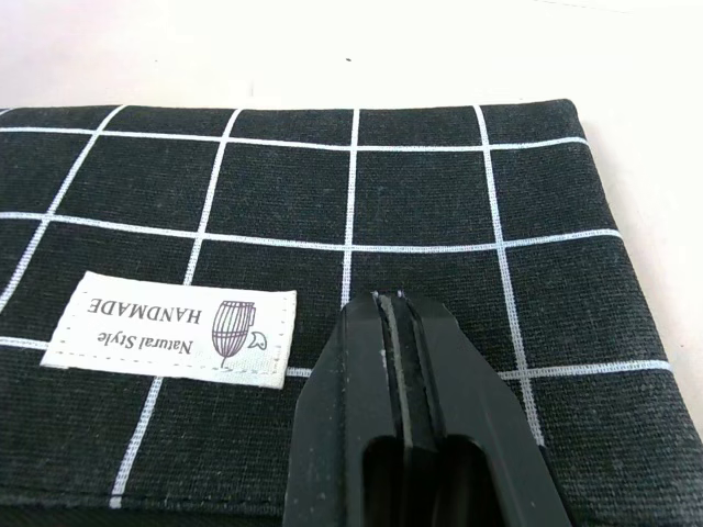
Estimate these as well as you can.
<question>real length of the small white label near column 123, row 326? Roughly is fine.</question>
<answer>approximately 5 centimetres</answer>
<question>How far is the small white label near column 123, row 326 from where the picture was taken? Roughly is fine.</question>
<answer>approximately 10 centimetres</answer>
